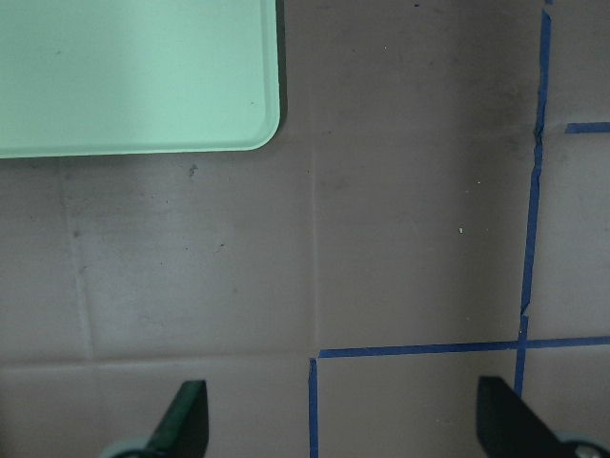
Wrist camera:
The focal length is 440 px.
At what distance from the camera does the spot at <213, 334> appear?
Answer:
approx. 489 mm
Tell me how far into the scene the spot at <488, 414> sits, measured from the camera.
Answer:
approx. 136 mm
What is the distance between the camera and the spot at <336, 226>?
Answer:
approx. 467 mm
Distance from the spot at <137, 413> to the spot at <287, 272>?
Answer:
approx. 241 mm
